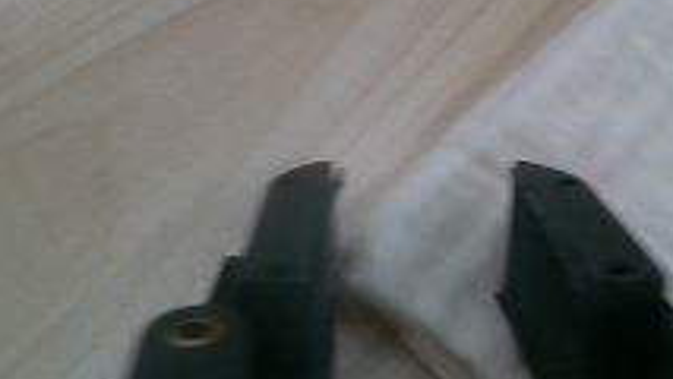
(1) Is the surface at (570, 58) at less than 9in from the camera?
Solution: yes
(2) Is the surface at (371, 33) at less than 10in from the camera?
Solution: yes
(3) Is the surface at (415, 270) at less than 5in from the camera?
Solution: yes
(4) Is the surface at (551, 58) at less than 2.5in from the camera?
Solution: no
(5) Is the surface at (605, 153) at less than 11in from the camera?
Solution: yes
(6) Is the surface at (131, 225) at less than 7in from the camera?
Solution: yes
